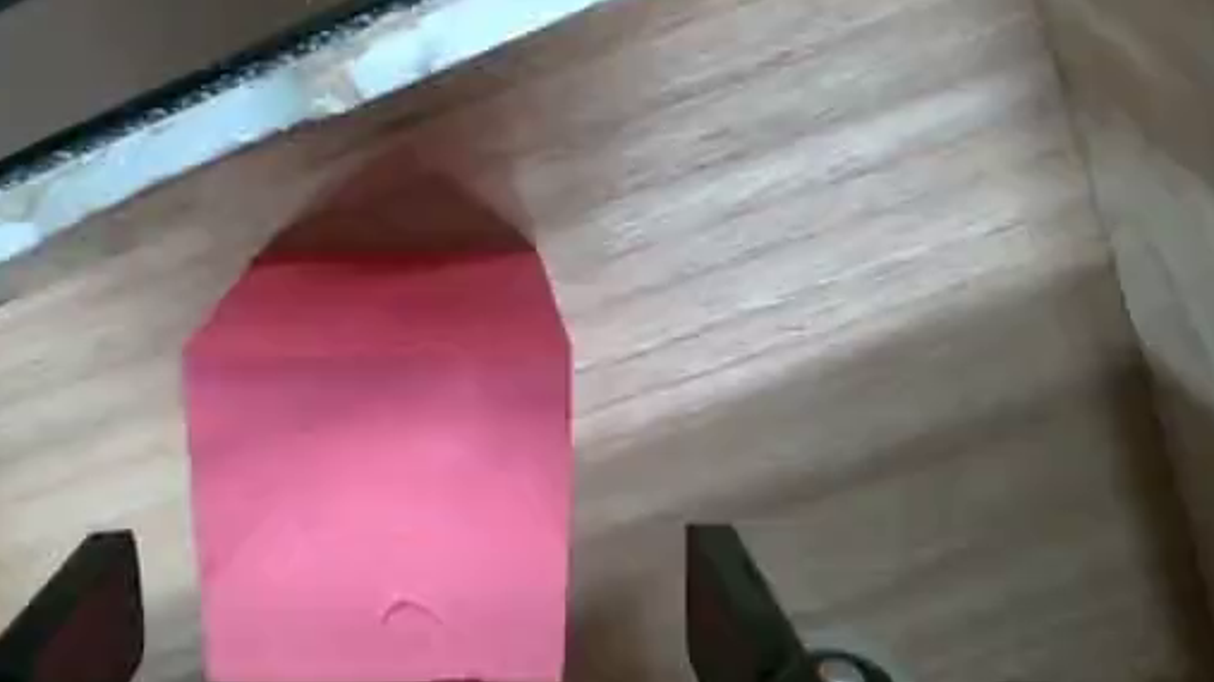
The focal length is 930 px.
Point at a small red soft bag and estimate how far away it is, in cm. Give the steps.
Pixel: (384, 470)
Endpoints: (192, 463), (571, 463)
Span in the image = 571 - 192 = 379 px
True span ~ 5.7 cm
Depth = focal length * true span / span in the image = 930 * 5.7 / 379 = 14.0 cm
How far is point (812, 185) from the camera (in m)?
0.194
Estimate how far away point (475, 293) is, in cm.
16.7
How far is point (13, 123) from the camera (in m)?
0.304
